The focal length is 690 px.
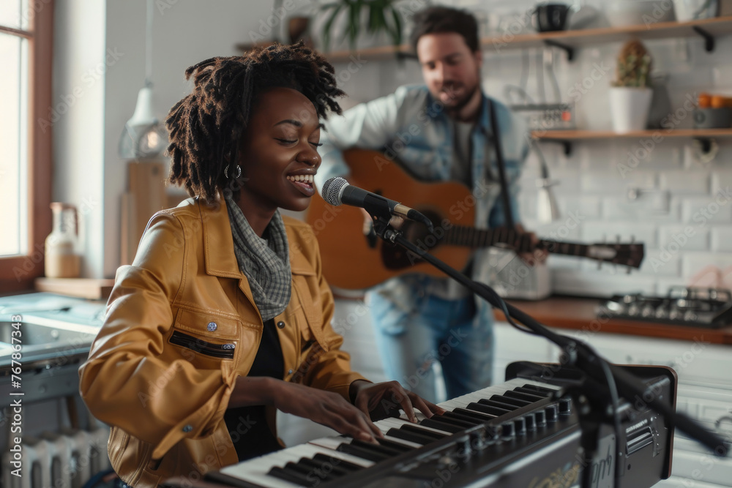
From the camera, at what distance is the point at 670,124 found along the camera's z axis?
3.26 m

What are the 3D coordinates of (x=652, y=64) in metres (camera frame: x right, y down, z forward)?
(1.36, -0.86, 3.30)

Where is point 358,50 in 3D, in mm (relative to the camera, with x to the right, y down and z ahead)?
(-43, -1070, 3836)

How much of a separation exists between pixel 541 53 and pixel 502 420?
2.77m

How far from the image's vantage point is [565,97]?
3529 mm

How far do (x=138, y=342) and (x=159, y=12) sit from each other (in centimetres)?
244

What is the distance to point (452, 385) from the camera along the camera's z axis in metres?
2.72

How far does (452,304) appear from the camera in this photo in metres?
2.61

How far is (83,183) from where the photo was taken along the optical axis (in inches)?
120

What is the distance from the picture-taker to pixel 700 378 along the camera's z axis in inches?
107

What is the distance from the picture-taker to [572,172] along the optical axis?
11.6ft

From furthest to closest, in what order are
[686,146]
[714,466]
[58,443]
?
[686,146]
[714,466]
[58,443]

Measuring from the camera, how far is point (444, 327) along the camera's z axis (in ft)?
8.56

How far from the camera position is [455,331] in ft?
8.61

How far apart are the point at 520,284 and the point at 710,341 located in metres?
0.94

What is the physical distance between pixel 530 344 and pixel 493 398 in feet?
5.72

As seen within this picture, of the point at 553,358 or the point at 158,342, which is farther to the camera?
the point at 553,358

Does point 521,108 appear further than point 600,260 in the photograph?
Yes

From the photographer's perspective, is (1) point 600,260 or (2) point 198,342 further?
(1) point 600,260

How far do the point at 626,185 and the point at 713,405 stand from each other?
1.17 meters

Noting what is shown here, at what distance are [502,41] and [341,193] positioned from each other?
8.38 ft

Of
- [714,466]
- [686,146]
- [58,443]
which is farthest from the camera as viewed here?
[686,146]

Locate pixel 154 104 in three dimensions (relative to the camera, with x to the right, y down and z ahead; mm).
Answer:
(-986, -647, 3225)
